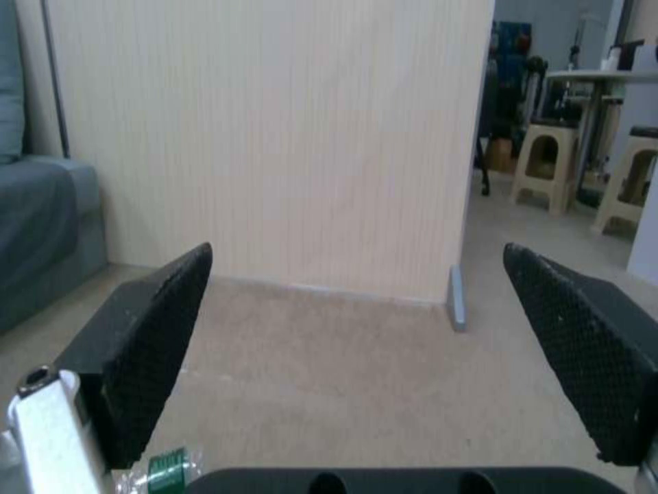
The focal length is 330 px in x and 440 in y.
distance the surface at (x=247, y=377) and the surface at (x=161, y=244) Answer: 0.65 meters
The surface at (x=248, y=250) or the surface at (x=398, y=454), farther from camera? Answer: the surface at (x=248, y=250)
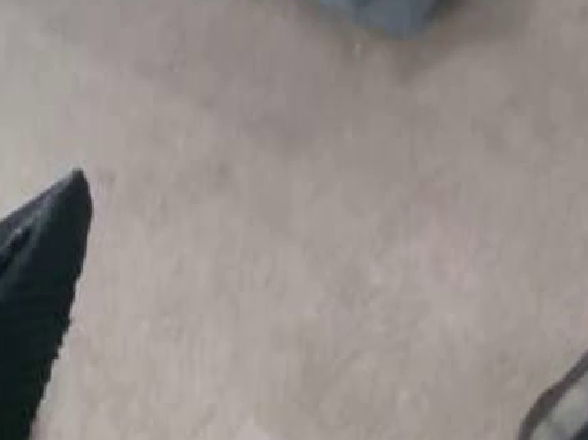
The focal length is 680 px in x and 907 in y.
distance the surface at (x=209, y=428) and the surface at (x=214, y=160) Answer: 0.22 meters
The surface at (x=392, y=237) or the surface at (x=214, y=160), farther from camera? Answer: the surface at (x=214, y=160)
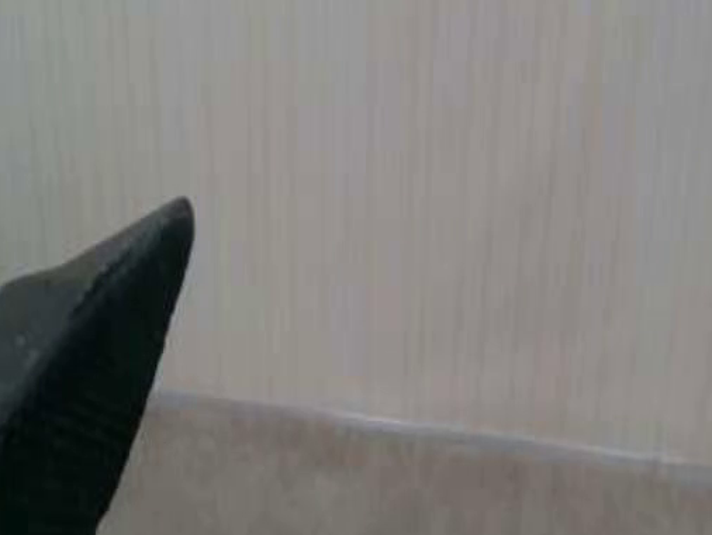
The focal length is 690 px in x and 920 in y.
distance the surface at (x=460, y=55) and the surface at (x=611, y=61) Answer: 0.16 meters
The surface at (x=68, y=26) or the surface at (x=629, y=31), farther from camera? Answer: the surface at (x=68, y=26)
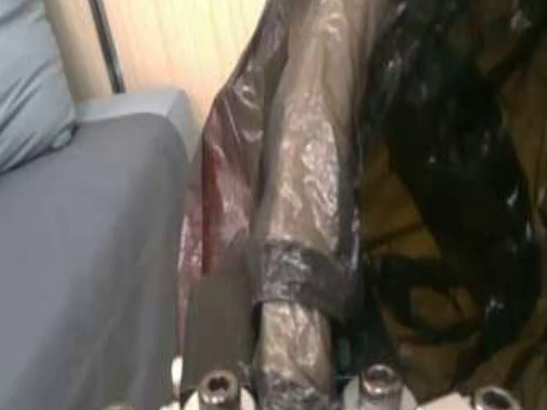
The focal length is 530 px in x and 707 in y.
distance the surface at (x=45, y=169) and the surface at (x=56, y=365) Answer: 0.35 meters
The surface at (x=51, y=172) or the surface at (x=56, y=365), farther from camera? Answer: the surface at (x=51, y=172)
